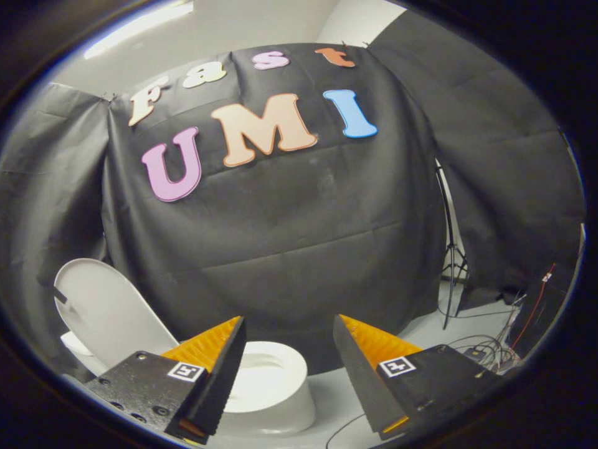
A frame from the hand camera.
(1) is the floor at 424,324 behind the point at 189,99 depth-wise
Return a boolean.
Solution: true
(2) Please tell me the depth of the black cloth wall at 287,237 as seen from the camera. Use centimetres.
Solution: roughly 67.8 cm
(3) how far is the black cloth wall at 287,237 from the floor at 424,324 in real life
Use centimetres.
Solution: roughly 94.2 cm
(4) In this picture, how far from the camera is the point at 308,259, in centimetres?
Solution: roughly 67.8 cm
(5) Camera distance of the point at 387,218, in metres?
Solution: roughly 0.699 m
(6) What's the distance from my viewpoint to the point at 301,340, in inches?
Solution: roughly 26.2 in
